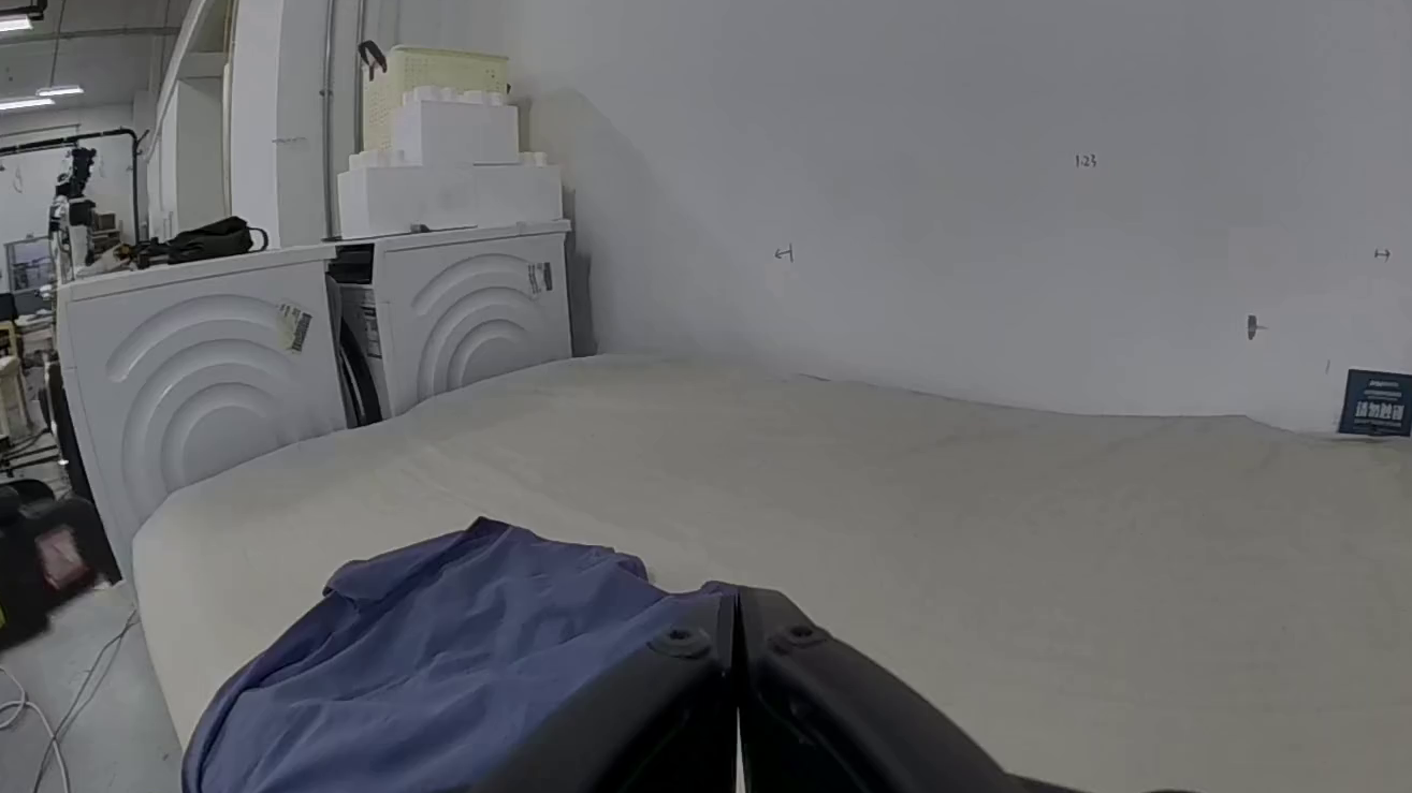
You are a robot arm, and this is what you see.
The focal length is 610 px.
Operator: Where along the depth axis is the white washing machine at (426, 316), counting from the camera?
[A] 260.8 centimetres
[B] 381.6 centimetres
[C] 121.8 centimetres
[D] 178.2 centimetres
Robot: [C] 121.8 centimetres
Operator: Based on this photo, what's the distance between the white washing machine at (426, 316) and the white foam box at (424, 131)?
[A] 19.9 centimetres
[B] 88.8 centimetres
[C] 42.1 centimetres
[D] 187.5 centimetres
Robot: [C] 42.1 centimetres
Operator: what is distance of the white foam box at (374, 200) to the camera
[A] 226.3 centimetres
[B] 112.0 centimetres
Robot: [B] 112.0 centimetres
